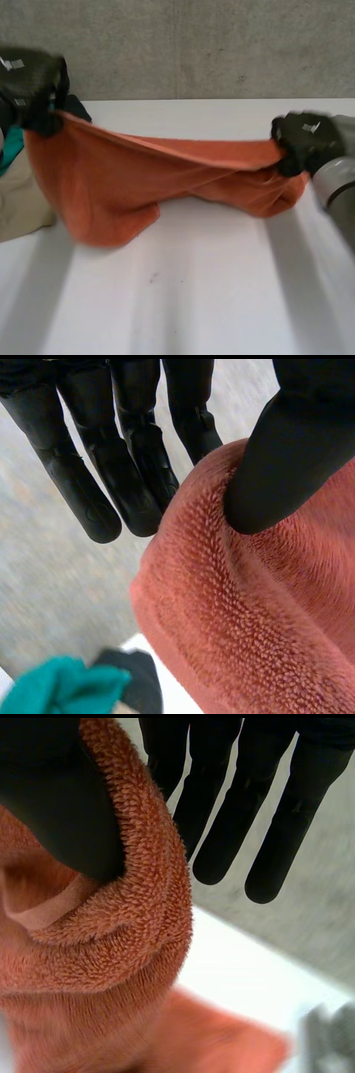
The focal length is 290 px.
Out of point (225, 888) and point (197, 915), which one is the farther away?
Point (225, 888)
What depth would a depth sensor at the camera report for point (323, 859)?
0.594 metres
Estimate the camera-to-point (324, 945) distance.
0.639 metres
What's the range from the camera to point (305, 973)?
0.556 metres
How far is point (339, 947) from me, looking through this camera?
0.631 metres
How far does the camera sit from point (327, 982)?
0.566 metres
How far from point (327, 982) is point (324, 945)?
0.098 metres
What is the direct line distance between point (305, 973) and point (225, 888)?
0.240 metres
